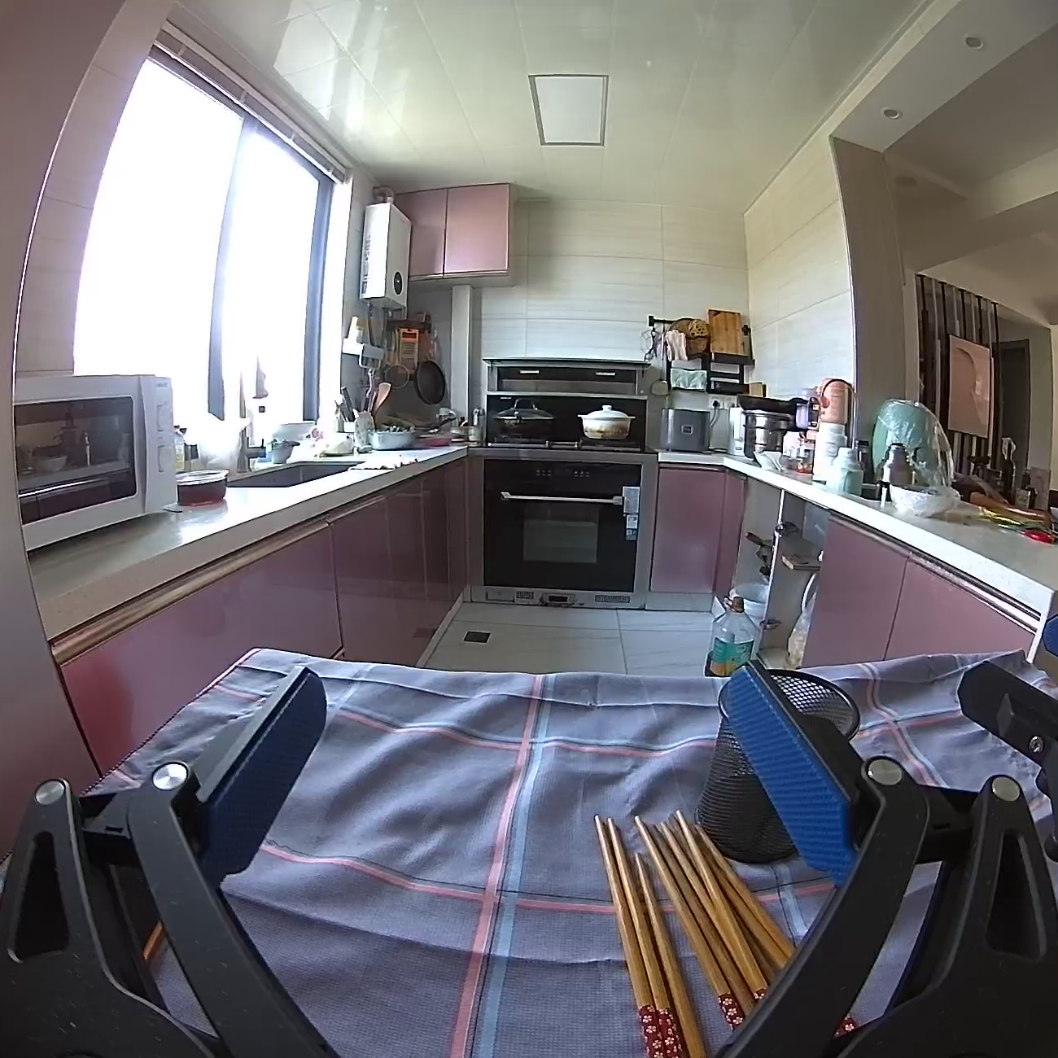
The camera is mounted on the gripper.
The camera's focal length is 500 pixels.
**Quick check: width of the built-in oven located at (x=565, y=531) (cm)?**
Approximately 81 centimeters.

**When you look at this photo, can you tell me which of the two, the built-in oven located at (x=565, y=531) or the blue-grey plaid cloth located at (x=425, y=894), is positioned farther away from the camera that took it?**
The built-in oven.

**how far is it the built-in oven located at (x=565, y=531) to the blue-grey plaid cloth located at (x=425, y=894)
Give it in cm.**
Approximately 221 centimeters.

